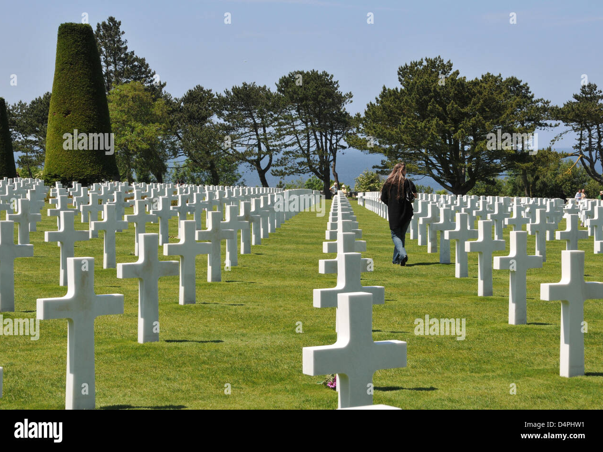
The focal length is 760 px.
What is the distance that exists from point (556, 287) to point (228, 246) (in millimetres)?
7127

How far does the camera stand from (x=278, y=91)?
71370 millimetres

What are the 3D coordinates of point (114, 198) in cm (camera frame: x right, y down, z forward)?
(-484, -72, 1966)

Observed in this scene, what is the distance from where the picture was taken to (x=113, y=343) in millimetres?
6836

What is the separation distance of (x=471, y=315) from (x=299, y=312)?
6.24 ft

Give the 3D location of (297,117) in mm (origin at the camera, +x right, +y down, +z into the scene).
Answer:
(-371, -9999, 69624)

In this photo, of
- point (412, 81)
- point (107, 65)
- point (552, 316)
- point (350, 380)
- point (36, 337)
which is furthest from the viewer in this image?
point (107, 65)

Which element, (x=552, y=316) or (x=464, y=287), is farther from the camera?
(x=464, y=287)

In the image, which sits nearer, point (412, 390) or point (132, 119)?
point (412, 390)

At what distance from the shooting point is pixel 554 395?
17.6 ft

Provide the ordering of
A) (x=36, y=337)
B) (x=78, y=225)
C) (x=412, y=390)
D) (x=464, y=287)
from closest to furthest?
(x=412, y=390) < (x=36, y=337) < (x=464, y=287) < (x=78, y=225)

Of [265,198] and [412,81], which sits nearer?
[265,198]

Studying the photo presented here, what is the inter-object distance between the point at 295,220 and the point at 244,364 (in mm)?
20903

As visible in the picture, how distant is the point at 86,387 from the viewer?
4.85 metres

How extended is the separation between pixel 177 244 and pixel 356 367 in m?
4.88

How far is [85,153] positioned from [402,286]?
25706 millimetres

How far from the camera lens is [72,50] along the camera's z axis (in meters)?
33.9

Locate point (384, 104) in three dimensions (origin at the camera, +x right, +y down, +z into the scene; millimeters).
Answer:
(6309, -9220, 57672)

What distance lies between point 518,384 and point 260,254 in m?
9.27

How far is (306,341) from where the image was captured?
22.8 ft

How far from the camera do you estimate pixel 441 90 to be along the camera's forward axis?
52993 millimetres

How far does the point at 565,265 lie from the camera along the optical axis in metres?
5.84

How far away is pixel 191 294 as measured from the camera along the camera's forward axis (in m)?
8.79
